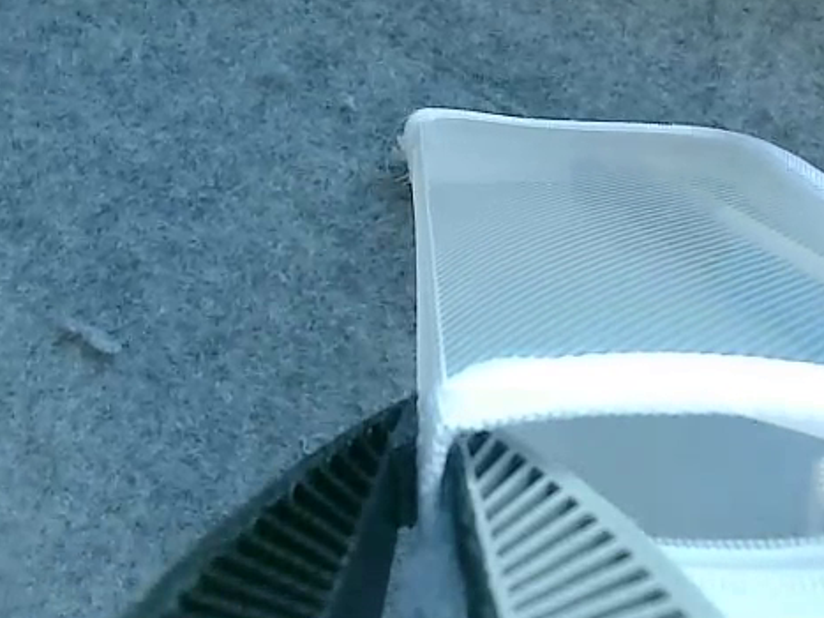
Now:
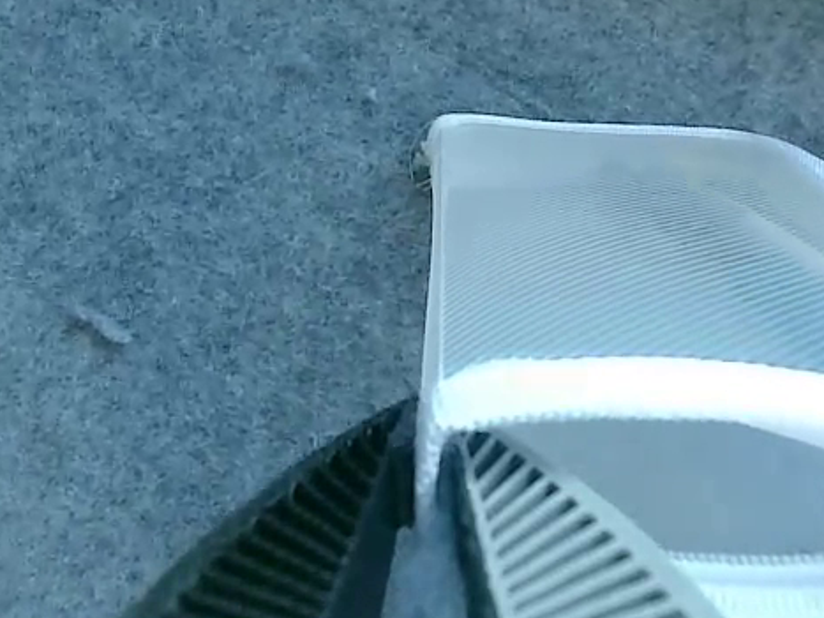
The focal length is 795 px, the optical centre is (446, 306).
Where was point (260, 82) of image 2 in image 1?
[240, 92]
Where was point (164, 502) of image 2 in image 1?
[158, 508]
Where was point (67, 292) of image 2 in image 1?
[57, 305]
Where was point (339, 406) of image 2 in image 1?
[327, 409]
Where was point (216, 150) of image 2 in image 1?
[198, 161]
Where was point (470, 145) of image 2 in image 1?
[447, 141]
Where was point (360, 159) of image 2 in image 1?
[341, 166]
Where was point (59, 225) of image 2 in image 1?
[46, 239]
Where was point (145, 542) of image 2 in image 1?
[140, 549]
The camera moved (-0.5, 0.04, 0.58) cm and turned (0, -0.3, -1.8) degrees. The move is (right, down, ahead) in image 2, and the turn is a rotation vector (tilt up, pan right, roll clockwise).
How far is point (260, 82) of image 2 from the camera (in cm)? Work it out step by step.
Same point in image 1: (240, 92)
Lens distortion: small
Without the rotation = (240, 92) rotated by (0, 0.3, 1.8) degrees = (251, 86)
Parallax in x = 251 − 260 = -9 px, too small to triangulate
Depth by eye ≈ 31.5 cm
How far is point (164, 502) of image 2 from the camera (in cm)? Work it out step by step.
Same point in image 1: (158, 508)
Lens distortion: small
Without the rotation = (158, 508) rotated by (0, 0.3, 1.8) degrees = (157, 499)
Parallax in x = 157 − 164 = -7 px, too small to triangulate
Depth by eye ≈ 29.6 cm
